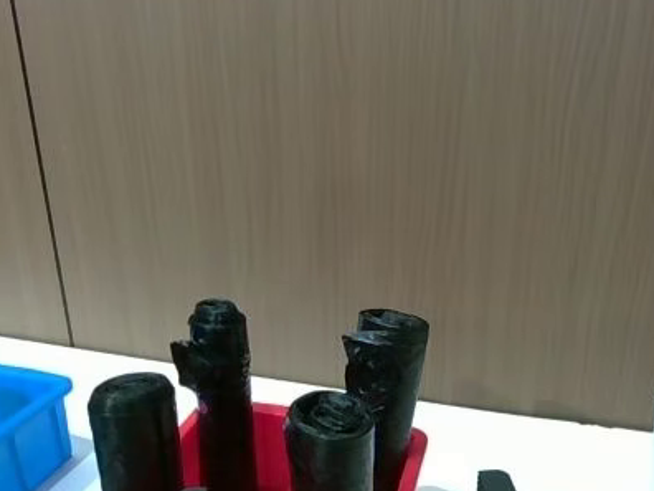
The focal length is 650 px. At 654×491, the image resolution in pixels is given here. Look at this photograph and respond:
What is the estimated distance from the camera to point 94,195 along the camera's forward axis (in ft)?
2.268

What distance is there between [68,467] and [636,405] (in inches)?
19.82

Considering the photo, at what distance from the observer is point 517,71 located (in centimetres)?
53.0

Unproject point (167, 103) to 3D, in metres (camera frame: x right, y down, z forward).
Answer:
(-0.153, -0.135, 0.634)

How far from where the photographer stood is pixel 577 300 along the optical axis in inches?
22.32

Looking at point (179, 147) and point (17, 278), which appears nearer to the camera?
point (179, 147)

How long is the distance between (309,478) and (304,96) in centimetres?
37.6

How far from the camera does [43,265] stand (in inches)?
29.09

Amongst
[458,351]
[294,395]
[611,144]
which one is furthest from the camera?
[294,395]

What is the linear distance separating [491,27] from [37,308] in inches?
22.84

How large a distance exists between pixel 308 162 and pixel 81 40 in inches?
10.01

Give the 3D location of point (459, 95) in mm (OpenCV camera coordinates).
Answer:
(110, -124, 549)

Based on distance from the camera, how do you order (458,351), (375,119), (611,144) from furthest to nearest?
(458,351) → (375,119) → (611,144)

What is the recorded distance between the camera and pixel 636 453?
1.797 feet

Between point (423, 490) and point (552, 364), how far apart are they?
0.177 meters

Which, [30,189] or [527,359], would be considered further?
[30,189]

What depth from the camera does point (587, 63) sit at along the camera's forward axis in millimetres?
513

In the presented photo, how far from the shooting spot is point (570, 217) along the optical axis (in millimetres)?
549

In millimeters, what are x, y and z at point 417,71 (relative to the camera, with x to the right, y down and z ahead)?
(75, -144, 555)

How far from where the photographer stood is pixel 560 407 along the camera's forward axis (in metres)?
0.600

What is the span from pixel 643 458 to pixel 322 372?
308mm

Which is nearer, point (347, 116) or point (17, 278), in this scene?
point (347, 116)

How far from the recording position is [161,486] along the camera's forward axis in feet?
1.127
